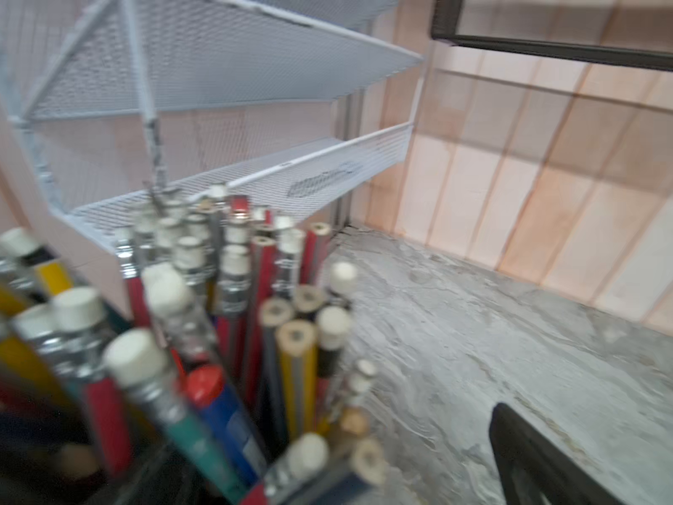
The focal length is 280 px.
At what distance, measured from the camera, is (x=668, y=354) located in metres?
0.306

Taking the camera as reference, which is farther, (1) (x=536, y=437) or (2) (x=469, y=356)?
(2) (x=469, y=356)

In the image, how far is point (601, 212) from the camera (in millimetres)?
340

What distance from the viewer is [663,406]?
25.4 centimetres

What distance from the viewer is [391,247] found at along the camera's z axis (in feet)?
1.432

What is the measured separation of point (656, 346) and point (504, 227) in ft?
0.699

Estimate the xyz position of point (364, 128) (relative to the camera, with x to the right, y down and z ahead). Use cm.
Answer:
(4.4, -17.8, 43.5)

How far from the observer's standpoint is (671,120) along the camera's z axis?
0.285 metres

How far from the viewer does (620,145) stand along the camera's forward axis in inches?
12.22

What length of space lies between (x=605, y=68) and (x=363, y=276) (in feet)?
1.132

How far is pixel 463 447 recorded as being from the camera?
21.5 centimetres

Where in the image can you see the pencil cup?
(214, 328)

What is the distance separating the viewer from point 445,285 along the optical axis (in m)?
0.373

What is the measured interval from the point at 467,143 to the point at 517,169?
0.073 meters

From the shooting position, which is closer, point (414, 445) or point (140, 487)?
point (140, 487)

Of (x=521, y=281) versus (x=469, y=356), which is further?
(x=521, y=281)

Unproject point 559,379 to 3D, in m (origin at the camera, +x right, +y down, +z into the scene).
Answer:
(0.225, 0.120, 0.270)

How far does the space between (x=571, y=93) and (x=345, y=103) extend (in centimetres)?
27.9

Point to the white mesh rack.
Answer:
(258, 183)
